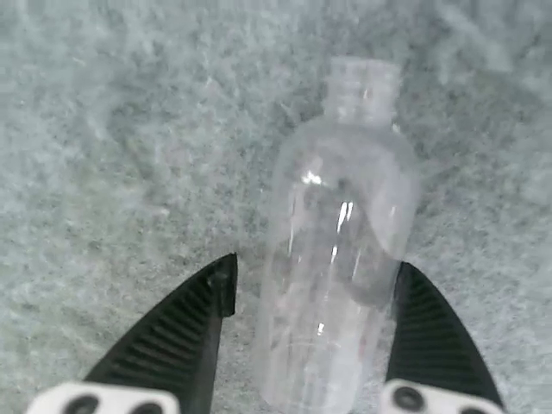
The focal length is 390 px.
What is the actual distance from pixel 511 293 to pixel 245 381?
4.76 inches

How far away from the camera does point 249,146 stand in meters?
0.13

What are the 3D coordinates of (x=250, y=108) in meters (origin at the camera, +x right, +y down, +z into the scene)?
(-0.011, -0.033, 0.129)

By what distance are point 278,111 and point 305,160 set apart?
0.066ft

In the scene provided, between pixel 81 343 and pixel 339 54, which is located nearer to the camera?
pixel 339 54

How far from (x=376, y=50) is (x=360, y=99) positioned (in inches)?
0.64

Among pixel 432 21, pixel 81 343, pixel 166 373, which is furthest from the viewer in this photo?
pixel 81 343

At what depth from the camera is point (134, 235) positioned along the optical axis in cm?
15.0

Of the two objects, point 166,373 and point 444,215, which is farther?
point 444,215

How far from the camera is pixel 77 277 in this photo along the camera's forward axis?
6.22 inches

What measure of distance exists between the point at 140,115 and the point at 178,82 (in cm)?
1.8

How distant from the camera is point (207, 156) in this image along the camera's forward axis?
0.14 metres

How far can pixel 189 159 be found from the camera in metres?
0.14

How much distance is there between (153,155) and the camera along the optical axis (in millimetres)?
136

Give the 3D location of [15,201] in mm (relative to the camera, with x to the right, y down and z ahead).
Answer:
(-100, -2, 145)

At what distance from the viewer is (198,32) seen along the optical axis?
12.0 centimetres

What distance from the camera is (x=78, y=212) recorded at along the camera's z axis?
146 millimetres

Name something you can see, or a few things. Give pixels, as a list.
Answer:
- uncapped clear bottle [341, 216]
